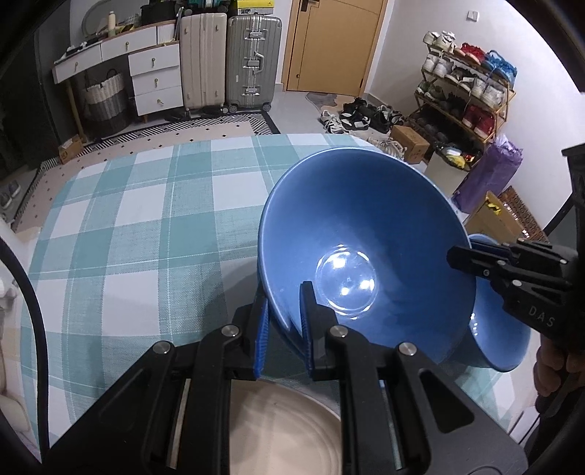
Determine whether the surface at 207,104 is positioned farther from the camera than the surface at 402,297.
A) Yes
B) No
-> A)
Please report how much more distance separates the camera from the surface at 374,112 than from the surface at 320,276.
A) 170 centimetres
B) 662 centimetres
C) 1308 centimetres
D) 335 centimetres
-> A)
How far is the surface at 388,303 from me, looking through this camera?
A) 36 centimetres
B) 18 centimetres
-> B)
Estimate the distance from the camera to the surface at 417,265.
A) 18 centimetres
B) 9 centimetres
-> A)
